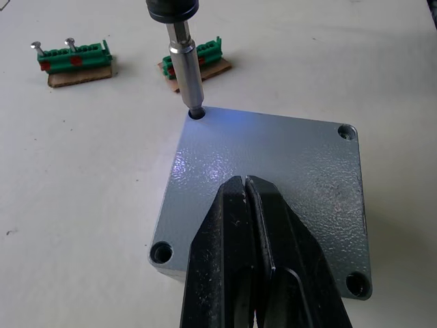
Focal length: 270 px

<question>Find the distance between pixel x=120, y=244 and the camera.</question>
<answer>~0.147 m</answer>
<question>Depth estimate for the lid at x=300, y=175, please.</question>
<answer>~0.106 m</answer>
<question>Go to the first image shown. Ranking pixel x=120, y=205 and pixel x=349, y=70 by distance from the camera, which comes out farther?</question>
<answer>pixel x=349, y=70</answer>
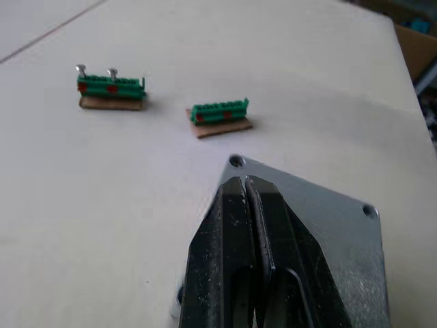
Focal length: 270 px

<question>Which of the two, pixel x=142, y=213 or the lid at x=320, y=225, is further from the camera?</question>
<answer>pixel x=142, y=213</answer>
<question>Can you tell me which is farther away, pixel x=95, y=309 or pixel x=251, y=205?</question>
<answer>pixel x=95, y=309</answer>
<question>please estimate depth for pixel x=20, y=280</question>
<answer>~0.127 m</answer>
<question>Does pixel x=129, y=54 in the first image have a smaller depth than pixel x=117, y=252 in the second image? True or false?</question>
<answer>false</answer>
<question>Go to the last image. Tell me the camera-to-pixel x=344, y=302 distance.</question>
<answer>~0.093 m</answer>
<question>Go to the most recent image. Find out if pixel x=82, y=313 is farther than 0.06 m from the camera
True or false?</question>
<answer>true</answer>
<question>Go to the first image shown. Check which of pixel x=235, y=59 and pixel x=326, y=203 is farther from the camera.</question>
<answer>pixel x=235, y=59</answer>
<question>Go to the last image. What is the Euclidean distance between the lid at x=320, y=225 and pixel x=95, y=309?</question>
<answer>~0.111 m</answer>
